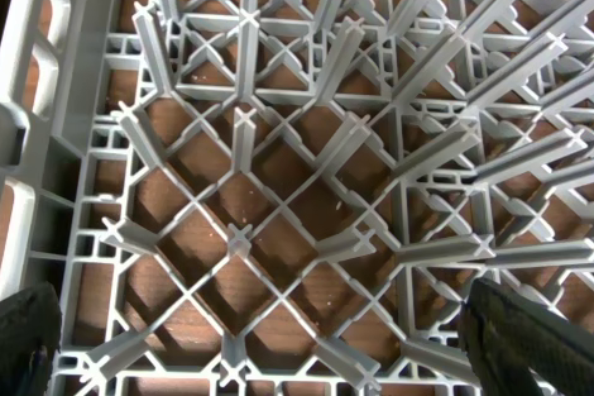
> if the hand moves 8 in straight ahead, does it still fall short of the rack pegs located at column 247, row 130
No.
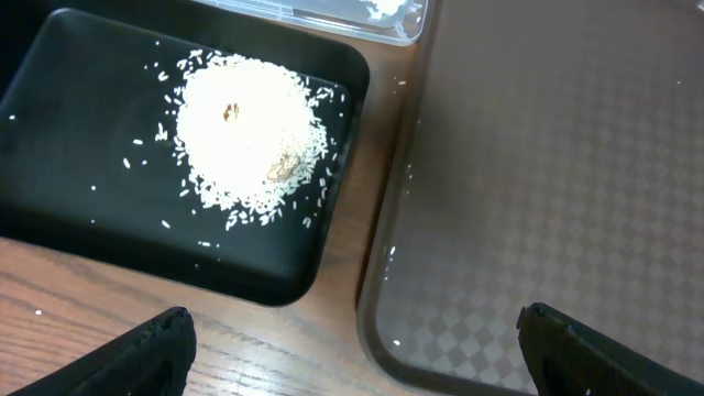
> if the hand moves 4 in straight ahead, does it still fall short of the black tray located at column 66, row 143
Yes.
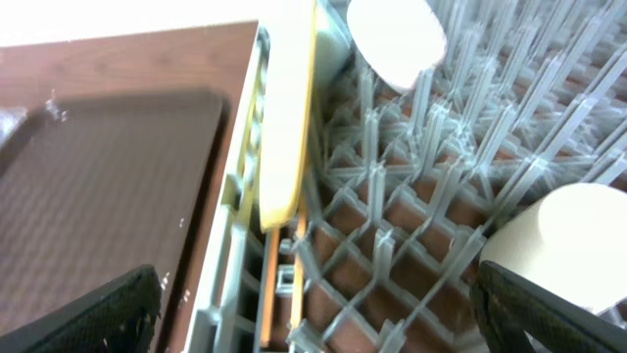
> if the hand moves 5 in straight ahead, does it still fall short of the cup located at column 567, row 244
No.
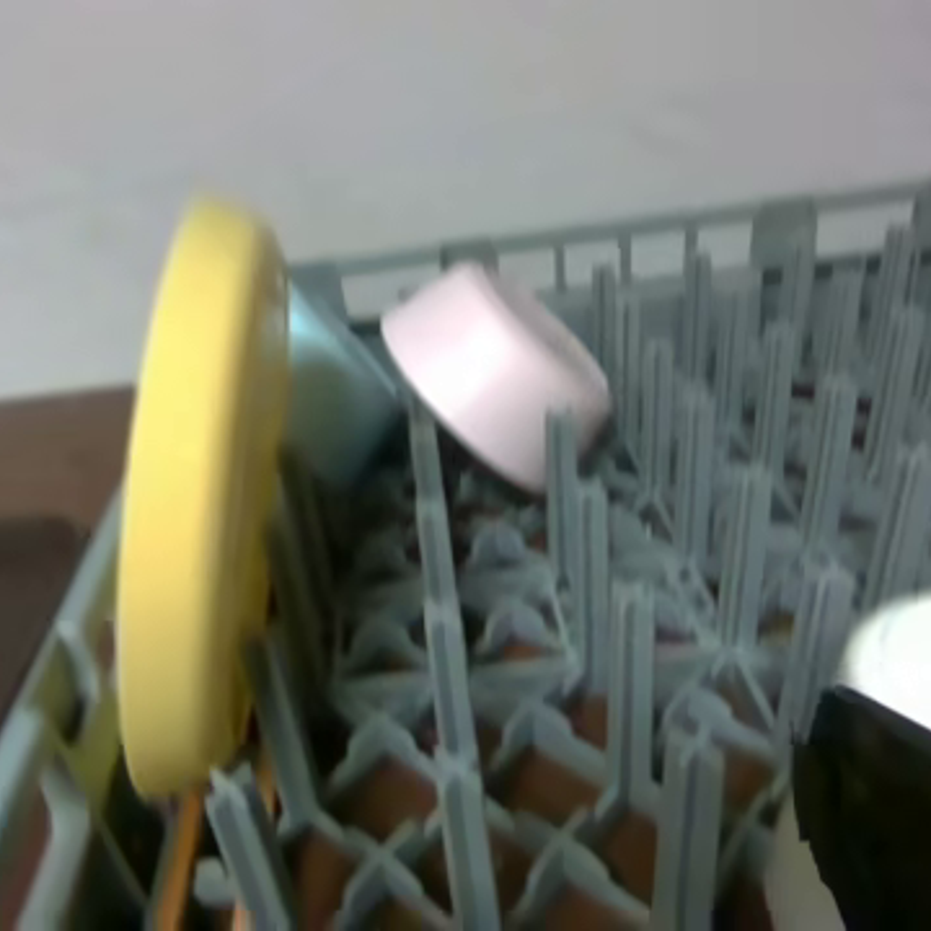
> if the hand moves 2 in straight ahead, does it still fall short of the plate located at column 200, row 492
Yes.
